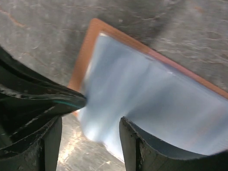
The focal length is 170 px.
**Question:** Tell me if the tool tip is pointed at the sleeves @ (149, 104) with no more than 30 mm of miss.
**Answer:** Nope

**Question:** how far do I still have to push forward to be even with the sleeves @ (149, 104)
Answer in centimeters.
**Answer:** The forward distance from the fingertips along the tool axis to the sleeves @ (149, 104) is 1.3 cm.

